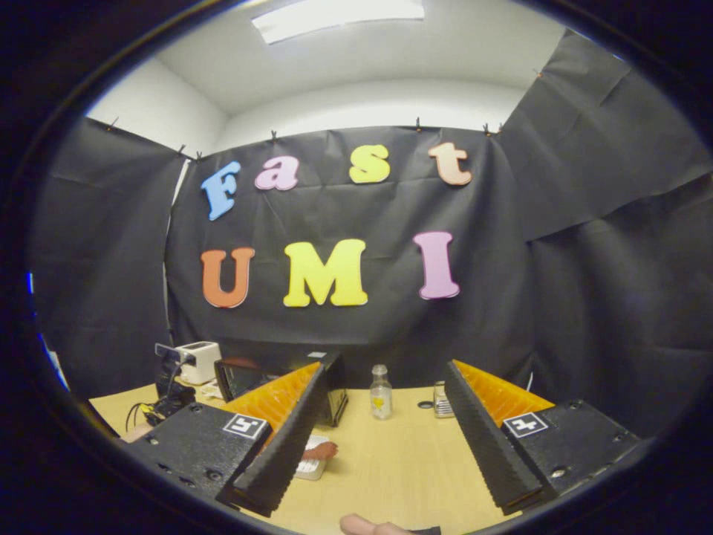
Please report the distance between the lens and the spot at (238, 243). Approximately 105.4 centimetres.
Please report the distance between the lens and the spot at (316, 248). Approximately 101.1 centimetres.
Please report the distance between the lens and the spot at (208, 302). Approximately 101.5 centimetres.
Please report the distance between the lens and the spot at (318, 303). Approximately 96.2 centimetres.
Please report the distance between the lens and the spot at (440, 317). Approximately 89.2 centimetres.
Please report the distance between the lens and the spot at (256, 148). Approximately 117.9 centimetres.
